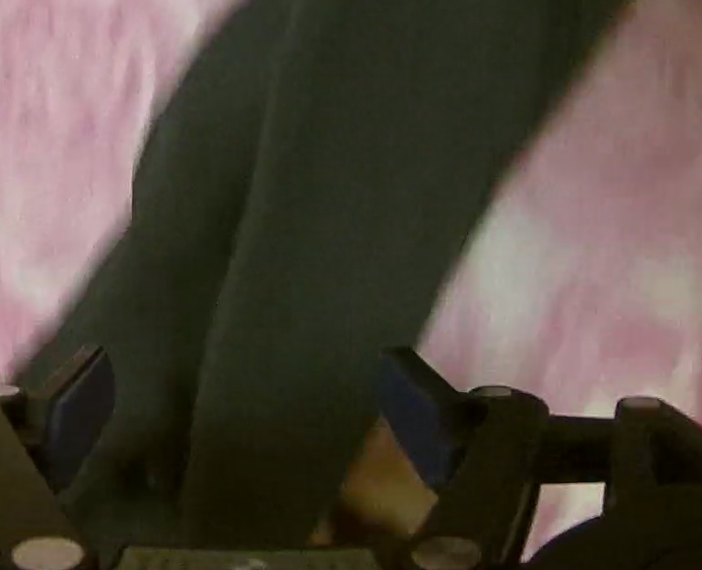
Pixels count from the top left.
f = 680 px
Out of the surface at <637, 424> and the surface at <561, 258>, closest to the camera is the surface at <637, 424>.
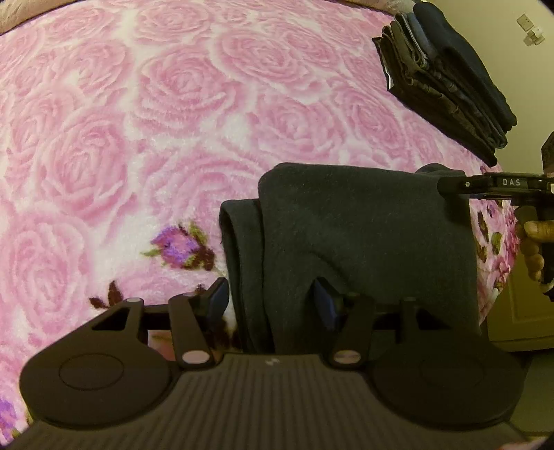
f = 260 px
Out of the surface at <245, 39> and the surface at <83, 381>, closest to the camera is the surface at <83, 381>.
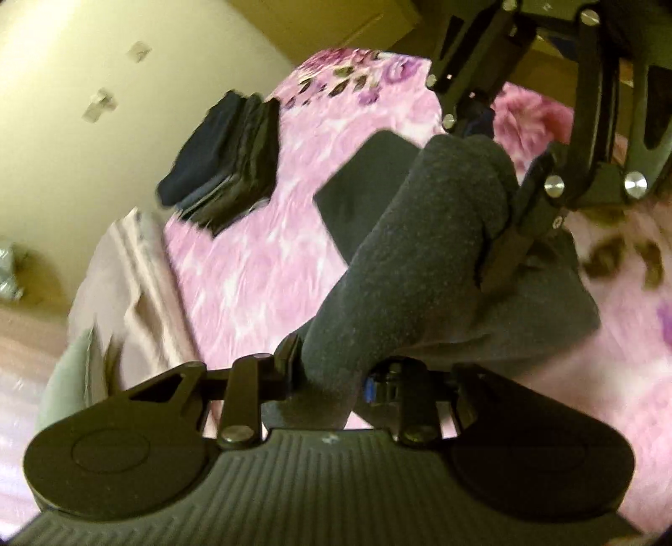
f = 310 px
Out of the surface at <342, 80> and the surface at <78, 158>, closest to the camera is the surface at <342, 80>.
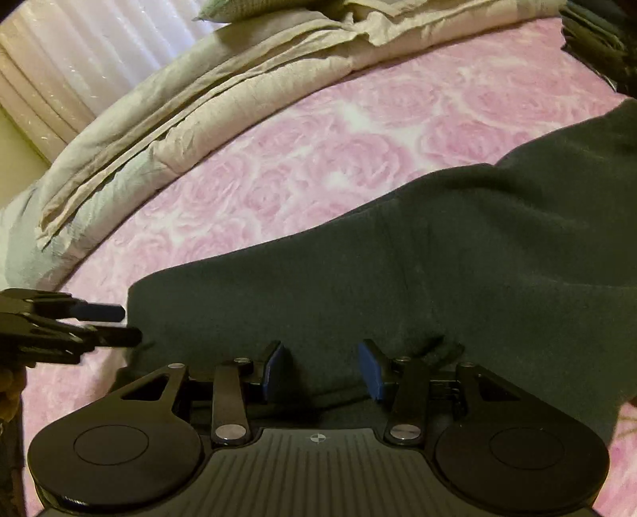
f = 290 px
Out of the surface at <242, 77> and the surface at <475, 383>, closest to the camera is the surface at <475, 383>.
